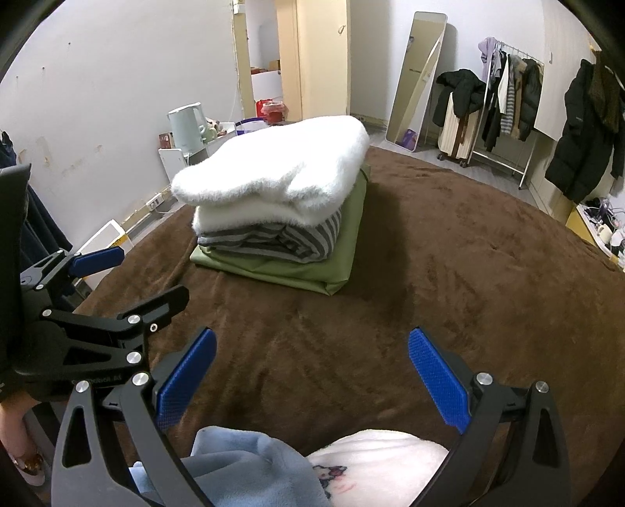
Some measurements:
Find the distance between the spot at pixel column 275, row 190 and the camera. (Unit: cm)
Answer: 25.6
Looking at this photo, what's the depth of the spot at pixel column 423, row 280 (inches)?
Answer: 14.5
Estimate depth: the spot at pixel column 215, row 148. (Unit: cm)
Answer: 117.4
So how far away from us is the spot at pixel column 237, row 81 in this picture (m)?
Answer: 1.323
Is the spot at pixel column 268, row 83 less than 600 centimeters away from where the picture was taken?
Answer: yes
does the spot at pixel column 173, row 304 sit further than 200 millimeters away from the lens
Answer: no
